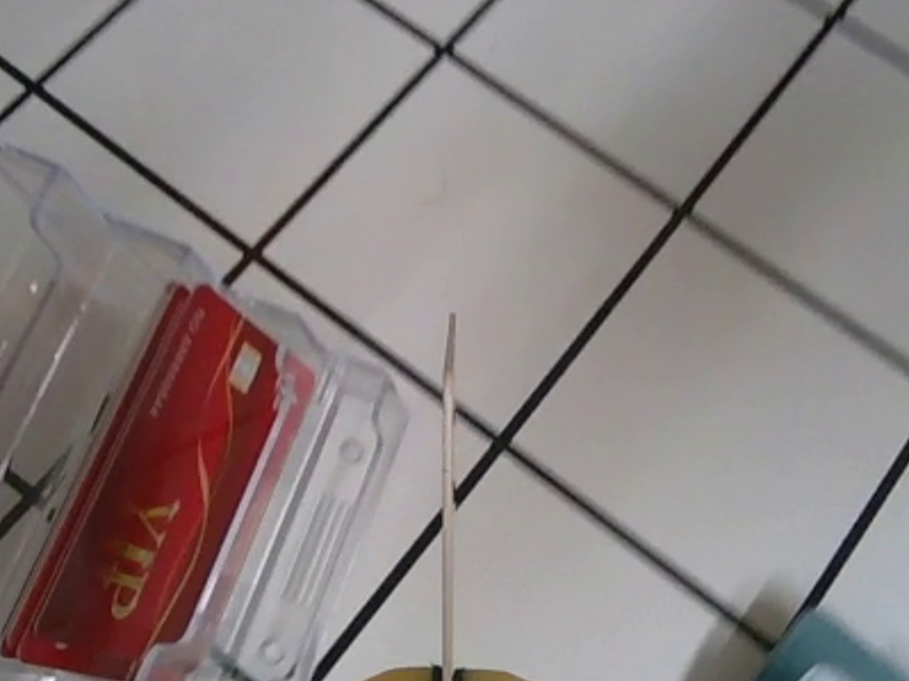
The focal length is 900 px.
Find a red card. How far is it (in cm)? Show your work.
Position in the image: (117, 588)
Endpoints: (78, 670), (245, 318)
Span in pixels = √((245 − 78)² + (670 − 318)²) = 390 px
Physical span ≈ 8.9 cm
Distance = focal length × physical span / span in pixels = 900 × 8.9 / 390 = 20.5 cm
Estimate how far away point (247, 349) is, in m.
0.224
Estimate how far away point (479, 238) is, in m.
0.292
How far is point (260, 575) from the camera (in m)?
0.259
